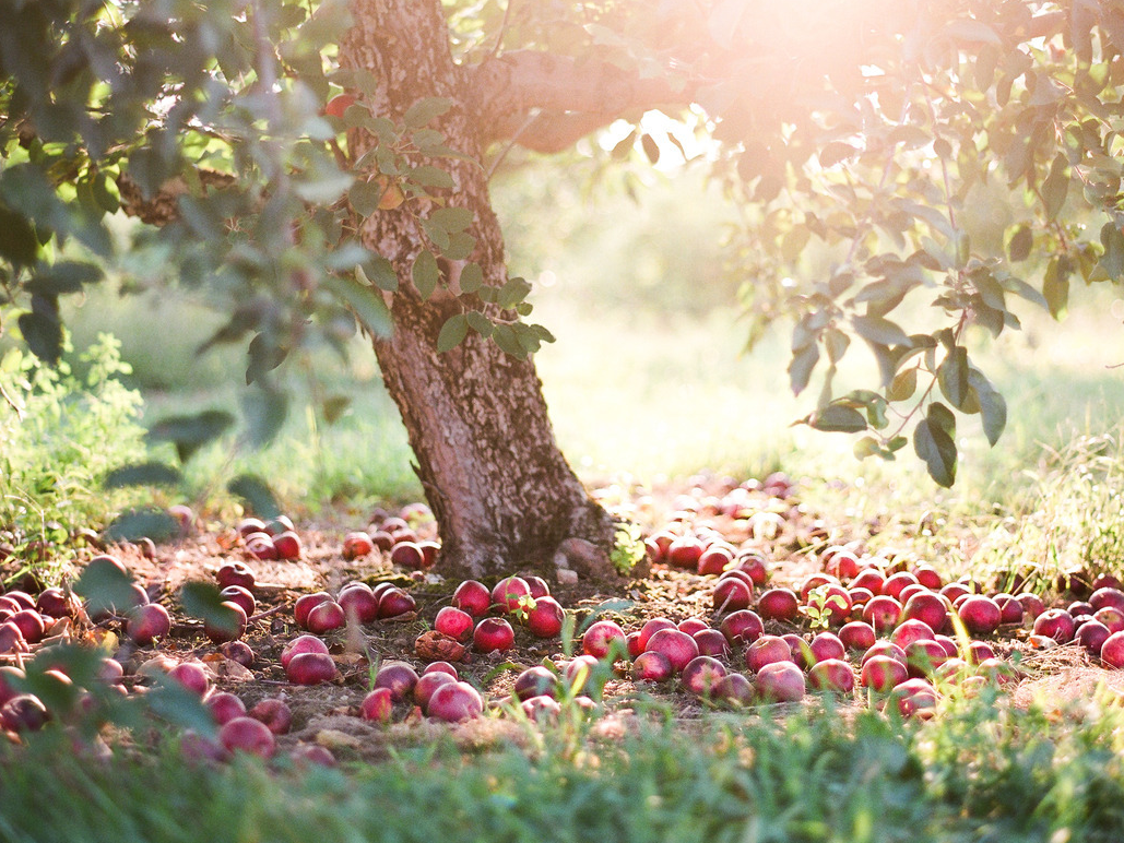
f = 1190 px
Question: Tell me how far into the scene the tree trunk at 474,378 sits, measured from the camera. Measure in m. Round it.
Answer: 1.8

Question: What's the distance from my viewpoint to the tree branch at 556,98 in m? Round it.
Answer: 1.9

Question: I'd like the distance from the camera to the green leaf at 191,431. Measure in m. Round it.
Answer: 1.1

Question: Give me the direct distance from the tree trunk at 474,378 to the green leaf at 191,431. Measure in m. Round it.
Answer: 0.8

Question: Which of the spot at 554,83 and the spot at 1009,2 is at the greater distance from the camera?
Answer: spot at 554,83

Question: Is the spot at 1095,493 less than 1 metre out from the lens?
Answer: Nope.

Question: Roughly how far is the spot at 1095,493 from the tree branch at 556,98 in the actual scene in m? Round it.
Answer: 1.1

